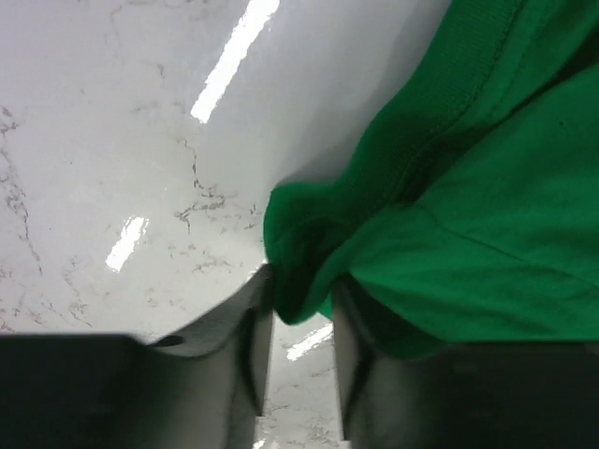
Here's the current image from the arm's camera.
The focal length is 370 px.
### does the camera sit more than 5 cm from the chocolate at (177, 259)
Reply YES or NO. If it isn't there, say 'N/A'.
N/A

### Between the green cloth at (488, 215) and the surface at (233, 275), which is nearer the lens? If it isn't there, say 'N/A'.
It looks like the green cloth at (488, 215) is nearer.

